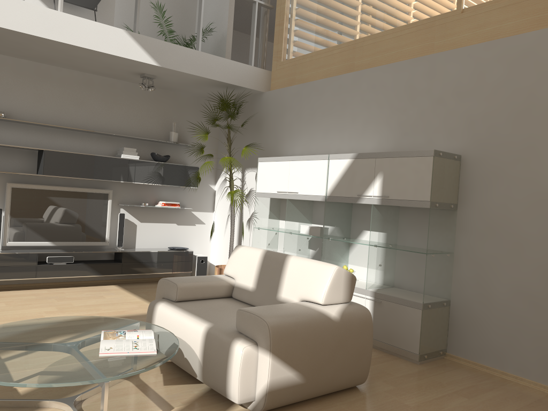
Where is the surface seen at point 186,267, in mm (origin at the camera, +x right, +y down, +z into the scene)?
(-1236, 873, 6702)

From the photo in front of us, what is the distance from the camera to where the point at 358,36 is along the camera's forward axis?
17.2 feet

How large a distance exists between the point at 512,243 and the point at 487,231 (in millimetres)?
221

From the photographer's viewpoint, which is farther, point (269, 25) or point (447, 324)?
point (269, 25)

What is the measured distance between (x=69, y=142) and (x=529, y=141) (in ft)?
16.7

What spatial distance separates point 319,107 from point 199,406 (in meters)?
3.70

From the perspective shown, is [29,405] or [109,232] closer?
[29,405]

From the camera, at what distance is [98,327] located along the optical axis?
3020 millimetres

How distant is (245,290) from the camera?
375 centimetres

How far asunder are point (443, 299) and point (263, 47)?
13.9 feet

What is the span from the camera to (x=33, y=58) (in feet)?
18.1

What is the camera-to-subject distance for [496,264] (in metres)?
3.80

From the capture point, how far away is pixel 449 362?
400 cm

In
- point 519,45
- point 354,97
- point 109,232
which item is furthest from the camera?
point 109,232

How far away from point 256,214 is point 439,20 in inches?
113

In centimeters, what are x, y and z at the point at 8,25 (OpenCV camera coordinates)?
(-252, -171, 451)

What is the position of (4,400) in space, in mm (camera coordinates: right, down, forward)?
(-1500, 1084, 2636)

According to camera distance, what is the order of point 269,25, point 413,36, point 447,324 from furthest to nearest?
point 269,25, point 413,36, point 447,324

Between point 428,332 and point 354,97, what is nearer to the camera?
point 428,332

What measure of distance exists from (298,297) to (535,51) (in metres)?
2.61

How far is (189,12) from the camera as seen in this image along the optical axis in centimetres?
806

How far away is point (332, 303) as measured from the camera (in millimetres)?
3190

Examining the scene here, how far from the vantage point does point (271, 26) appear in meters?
11.4
